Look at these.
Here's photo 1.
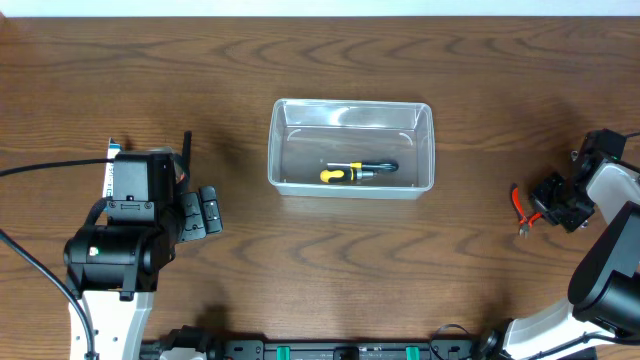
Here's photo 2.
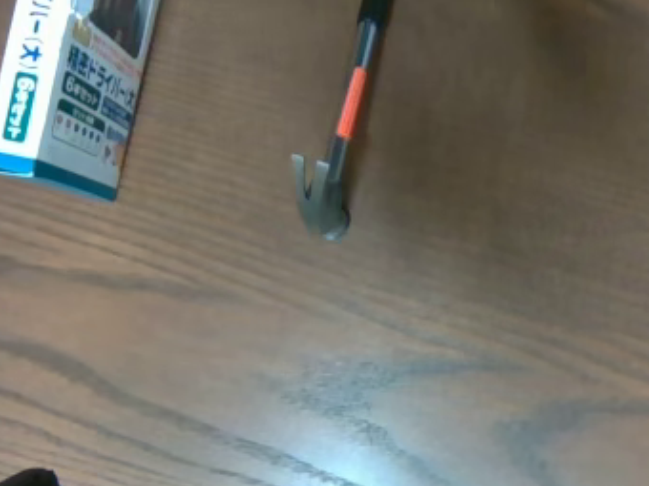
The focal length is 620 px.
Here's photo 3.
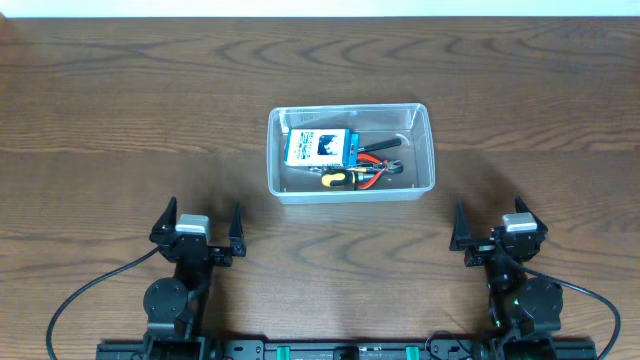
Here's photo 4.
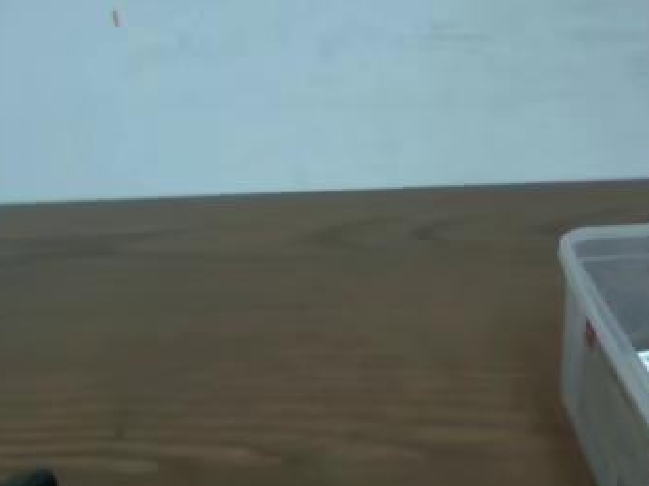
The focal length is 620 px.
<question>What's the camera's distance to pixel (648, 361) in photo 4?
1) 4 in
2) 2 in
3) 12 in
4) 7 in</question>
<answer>3) 12 in</answer>
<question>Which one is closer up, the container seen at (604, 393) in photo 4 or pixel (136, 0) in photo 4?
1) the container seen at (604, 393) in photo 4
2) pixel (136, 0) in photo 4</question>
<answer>1) the container seen at (604, 393) in photo 4</answer>
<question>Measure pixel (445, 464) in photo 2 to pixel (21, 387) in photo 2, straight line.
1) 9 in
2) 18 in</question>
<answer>1) 9 in</answer>
